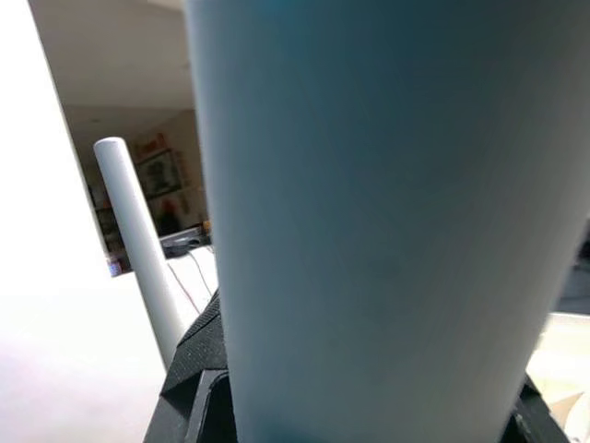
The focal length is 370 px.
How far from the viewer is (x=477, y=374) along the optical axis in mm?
55

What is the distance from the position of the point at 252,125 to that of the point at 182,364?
0.04m

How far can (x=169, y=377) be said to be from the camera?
2.55 inches

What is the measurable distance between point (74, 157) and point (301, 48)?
3.020 ft

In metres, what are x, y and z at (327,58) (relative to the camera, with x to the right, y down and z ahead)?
(0.003, -0.017, 0.040)

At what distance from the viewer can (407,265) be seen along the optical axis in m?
0.05

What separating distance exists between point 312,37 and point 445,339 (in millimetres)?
42

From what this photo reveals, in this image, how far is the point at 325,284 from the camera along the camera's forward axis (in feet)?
0.16

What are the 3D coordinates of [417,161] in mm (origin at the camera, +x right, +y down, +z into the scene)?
(13, -7, 41)

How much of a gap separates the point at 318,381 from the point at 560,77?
1.91 inches

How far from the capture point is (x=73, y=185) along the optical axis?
79.8 centimetres

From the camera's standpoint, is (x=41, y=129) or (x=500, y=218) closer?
(x=500, y=218)

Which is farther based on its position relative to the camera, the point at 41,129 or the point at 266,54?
the point at 41,129

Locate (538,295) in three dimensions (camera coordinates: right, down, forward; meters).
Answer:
(0.034, 0.011, 0.052)

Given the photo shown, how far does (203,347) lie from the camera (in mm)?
68

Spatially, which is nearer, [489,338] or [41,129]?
[489,338]

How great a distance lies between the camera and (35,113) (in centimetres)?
78.2

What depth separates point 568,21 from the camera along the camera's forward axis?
37 mm

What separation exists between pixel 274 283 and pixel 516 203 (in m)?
0.03

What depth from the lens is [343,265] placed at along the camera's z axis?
0.05 meters
